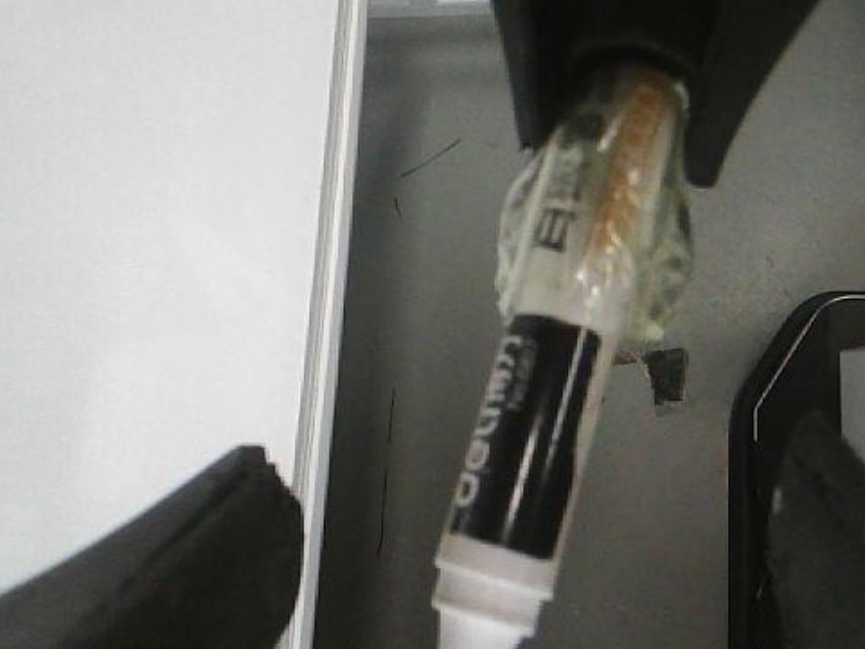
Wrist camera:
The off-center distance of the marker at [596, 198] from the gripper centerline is 9 mm right.
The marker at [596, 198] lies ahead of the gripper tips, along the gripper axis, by 26 mm.
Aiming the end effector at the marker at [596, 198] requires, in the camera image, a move up.
